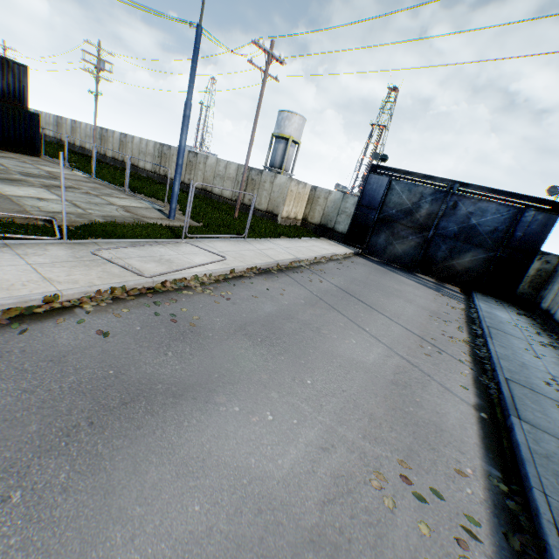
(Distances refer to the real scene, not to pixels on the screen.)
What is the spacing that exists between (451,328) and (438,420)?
6.09 metres

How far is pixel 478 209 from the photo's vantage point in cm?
1734

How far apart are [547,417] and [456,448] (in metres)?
2.88

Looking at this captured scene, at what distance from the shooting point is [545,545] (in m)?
3.16

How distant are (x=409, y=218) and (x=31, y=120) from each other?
27673 mm

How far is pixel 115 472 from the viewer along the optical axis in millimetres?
2793

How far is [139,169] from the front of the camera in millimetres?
29094

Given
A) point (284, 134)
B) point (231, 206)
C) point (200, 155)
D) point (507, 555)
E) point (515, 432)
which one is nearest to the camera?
point (507, 555)

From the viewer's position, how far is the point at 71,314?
16.2 feet

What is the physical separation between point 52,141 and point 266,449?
50991 millimetres

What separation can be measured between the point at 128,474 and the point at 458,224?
2072 cm

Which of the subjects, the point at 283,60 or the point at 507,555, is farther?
the point at 283,60

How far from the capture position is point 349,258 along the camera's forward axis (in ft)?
57.9

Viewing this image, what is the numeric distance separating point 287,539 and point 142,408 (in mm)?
2192

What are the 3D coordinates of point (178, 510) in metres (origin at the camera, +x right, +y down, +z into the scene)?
(-0.95, 2.18, 2.63)

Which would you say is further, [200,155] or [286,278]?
[200,155]

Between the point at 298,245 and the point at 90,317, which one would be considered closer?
the point at 90,317

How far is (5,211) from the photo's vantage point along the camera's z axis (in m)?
8.27

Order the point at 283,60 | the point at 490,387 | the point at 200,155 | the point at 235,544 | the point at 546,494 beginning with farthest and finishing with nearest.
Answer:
1. the point at 200,155
2. the point at 283,60
3. the point at 490,387
4. the point at 546,494
5. the point at 235,544

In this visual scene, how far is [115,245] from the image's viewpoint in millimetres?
8102

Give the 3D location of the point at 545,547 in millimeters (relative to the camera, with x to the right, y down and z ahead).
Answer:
(2989, 3008, 3141)

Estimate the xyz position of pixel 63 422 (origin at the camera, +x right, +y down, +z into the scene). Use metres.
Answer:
(-2.41, 1.59, 3.12)

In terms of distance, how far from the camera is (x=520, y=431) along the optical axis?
4.96m
